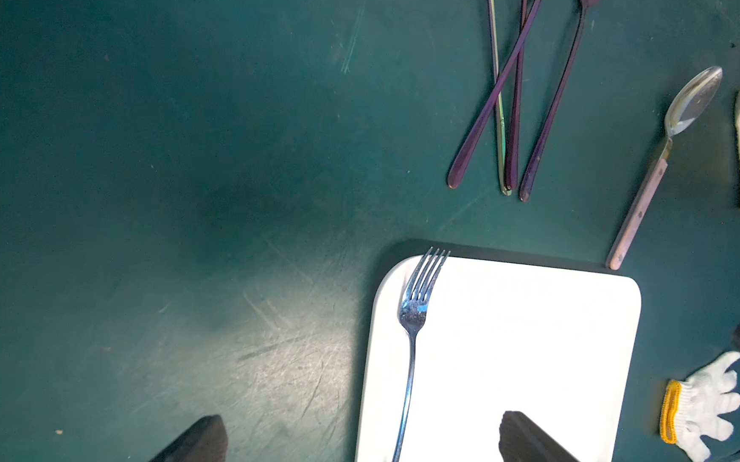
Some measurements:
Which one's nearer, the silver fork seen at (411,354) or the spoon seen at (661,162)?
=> silver fork
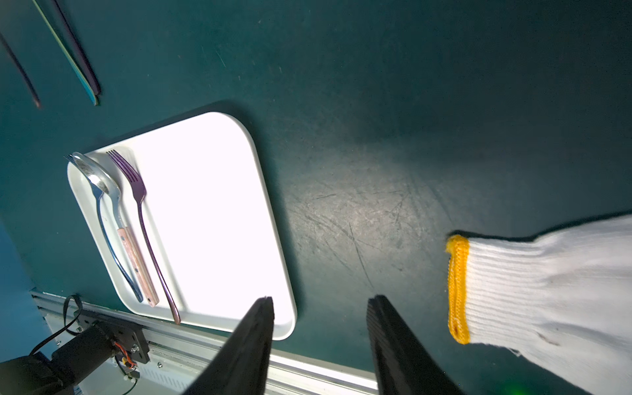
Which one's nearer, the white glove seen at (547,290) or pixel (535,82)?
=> pixel (535,82)
